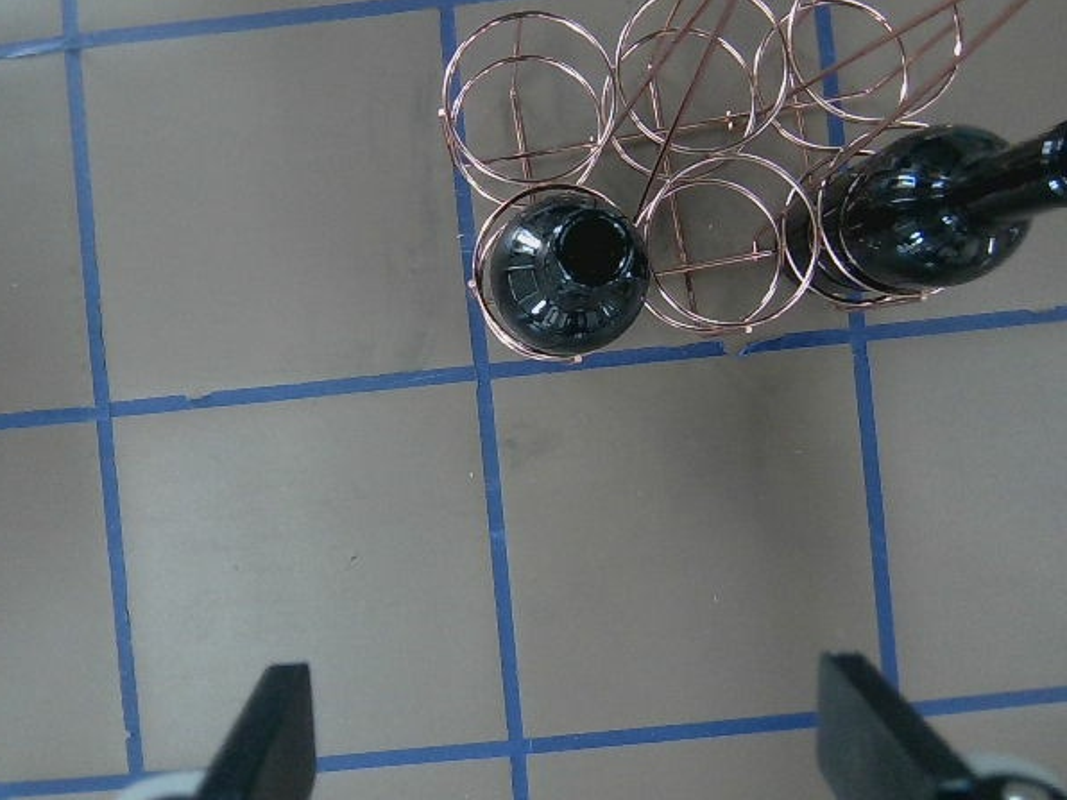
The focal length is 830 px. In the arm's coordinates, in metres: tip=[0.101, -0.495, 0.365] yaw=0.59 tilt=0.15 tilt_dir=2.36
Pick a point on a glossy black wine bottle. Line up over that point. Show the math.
Glossy black wine bottle: pixel (568, 271)
Spot straight below the gripper: (538, 494)
Offset right in the picture ≈ 0.008 m
Offset up in the picture ≈ 0.097 m
Picture right, in the arm's axes = (cos(yaw), sin(yaw)) = (cos(0.59), sin(0.59)) = (0.831, 0.556)
Picture up, in the arm's axes = (-sin(yaw), cos(yaw)) = (-0.556, 0.831)
Move = offset right × picture right + offset up × picture up = 0.008 × (0.831, 0.556) + 0.097 × (-0.556, 0.831) = (-0.047, 0.085) m
Target = tip + move = (0.101, -0.495) + (-0.047, 0.085) = (0.054, -0.410) m
Distance to move = √((-0.047)² + 0.085²) = 0.097 m
Already lined up (within 0.02 m)? 0.097 ≥ 0.02, so no
